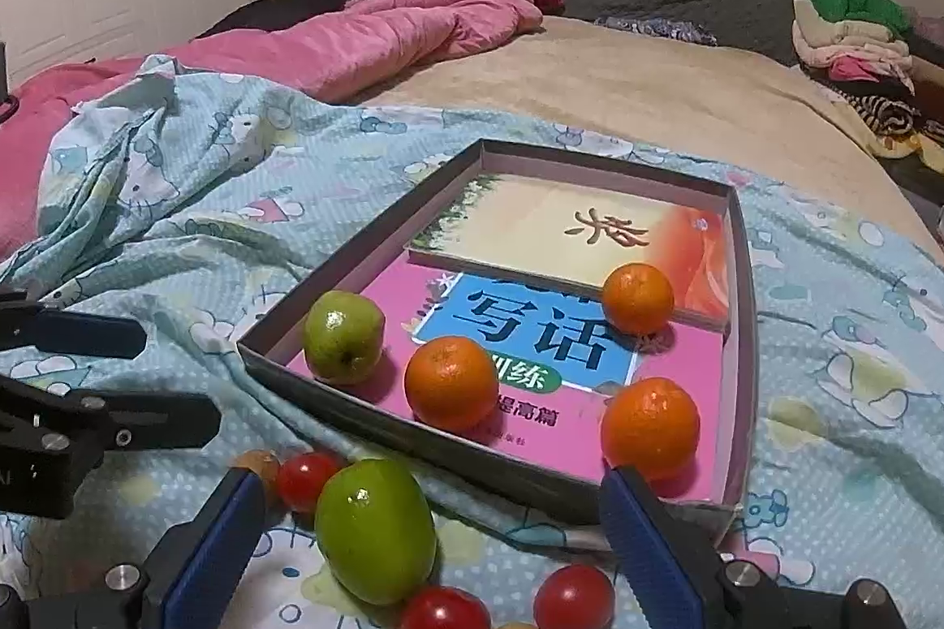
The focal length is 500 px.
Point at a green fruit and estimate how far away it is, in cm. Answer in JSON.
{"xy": [342, 335], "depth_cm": 21.7}
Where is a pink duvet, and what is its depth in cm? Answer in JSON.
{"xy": [359, 21], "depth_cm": 74.5}
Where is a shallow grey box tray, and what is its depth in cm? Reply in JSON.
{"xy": [742, 338], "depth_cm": 22.0}
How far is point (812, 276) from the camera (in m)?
0.290
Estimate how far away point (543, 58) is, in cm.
90.4
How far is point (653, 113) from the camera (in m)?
0.593
